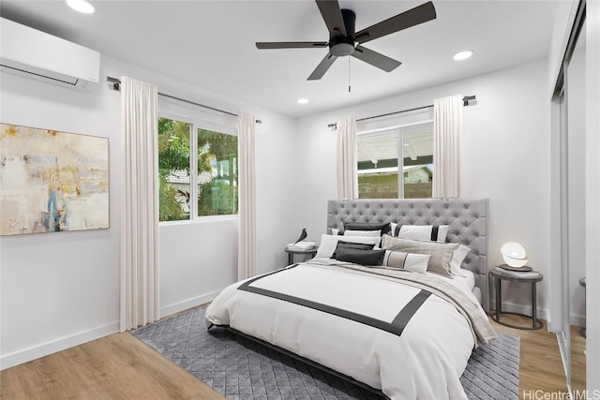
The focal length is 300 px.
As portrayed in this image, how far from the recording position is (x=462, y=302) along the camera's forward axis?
2279mm

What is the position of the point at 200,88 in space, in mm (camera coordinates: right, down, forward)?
(-1218, -1361, 3682)

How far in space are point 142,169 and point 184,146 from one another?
77 cm

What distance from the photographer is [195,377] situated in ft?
7.07

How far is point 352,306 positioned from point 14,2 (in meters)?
3.18

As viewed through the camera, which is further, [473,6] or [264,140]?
[264,140]

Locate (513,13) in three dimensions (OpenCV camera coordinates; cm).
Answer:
(162, -142, 229)

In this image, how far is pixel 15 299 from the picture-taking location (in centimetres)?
236

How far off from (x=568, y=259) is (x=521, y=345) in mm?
879

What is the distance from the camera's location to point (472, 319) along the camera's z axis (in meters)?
2.20

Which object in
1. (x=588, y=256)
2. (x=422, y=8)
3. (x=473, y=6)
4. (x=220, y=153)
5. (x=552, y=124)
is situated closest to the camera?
(x=588, y=256)

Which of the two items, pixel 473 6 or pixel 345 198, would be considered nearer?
pixel 473 6

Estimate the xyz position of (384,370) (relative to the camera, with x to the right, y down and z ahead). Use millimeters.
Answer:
(480, 965, 1706)

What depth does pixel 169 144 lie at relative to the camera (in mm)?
3535

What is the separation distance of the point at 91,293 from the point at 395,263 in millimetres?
2879

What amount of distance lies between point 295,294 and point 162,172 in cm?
218

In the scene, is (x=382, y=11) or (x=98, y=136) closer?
(x=382, y=11)

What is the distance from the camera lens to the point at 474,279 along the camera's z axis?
3.22m

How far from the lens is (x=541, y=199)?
10.1ft

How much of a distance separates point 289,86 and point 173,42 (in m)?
1.42

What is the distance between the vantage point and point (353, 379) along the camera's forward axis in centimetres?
192

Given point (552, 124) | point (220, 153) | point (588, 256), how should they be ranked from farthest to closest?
point (220, 153), point (552, 124), point (588, 256)

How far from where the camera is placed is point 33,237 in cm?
245
